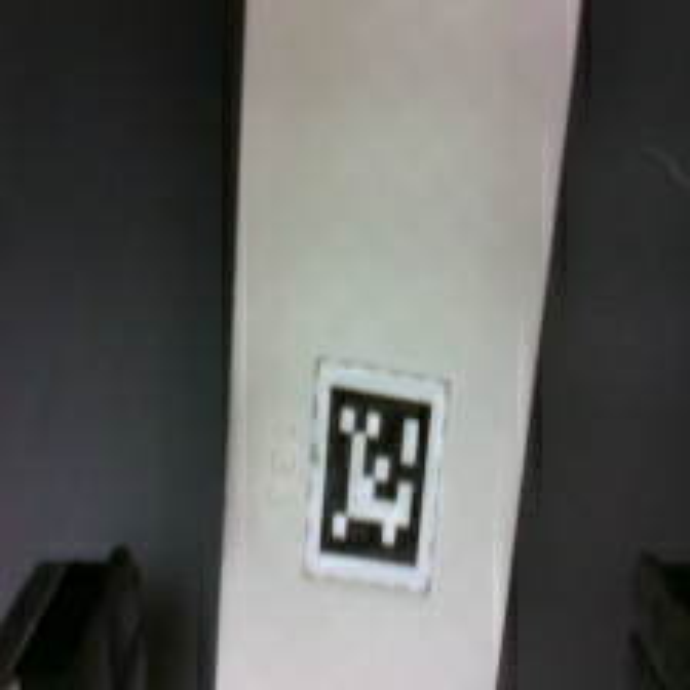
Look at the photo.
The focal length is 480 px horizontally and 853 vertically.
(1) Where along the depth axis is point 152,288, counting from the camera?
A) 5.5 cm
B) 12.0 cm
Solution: B
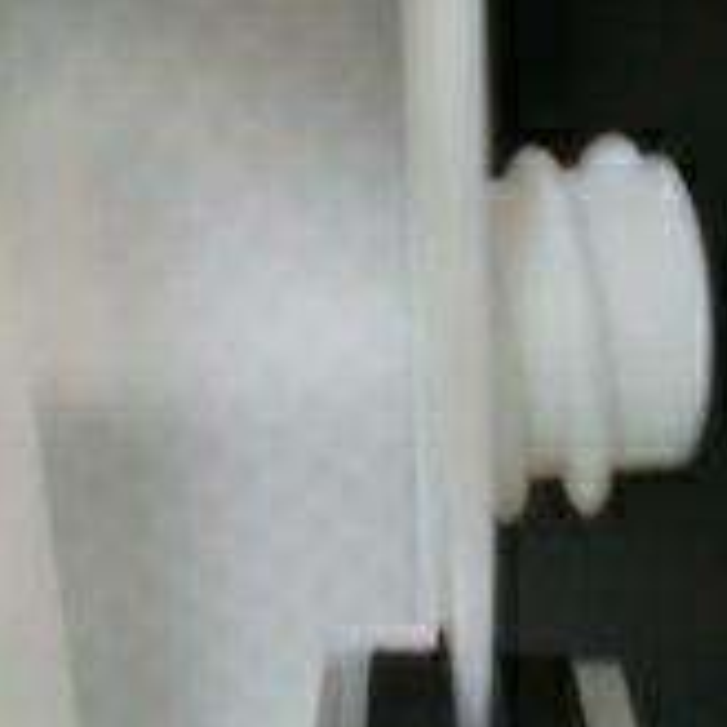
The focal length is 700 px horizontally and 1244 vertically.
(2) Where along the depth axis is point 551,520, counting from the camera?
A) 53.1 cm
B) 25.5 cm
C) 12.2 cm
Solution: C
